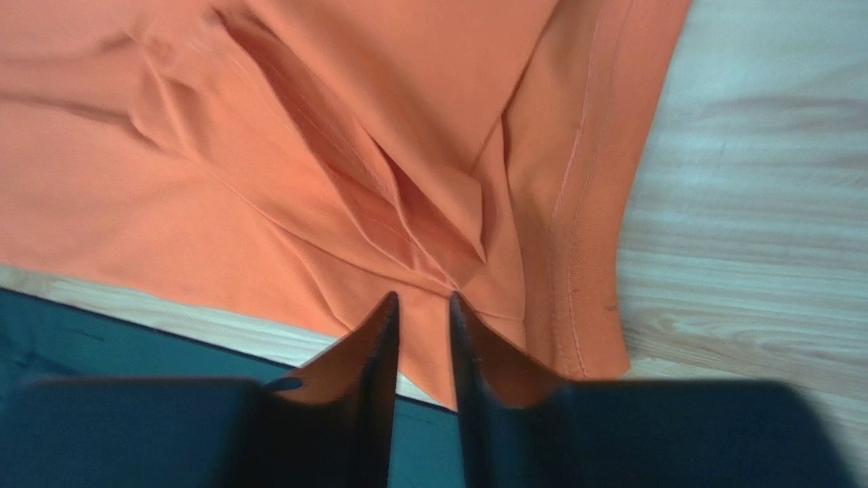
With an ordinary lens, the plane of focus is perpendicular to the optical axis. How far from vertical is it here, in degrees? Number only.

64

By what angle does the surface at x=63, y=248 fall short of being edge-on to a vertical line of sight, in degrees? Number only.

90

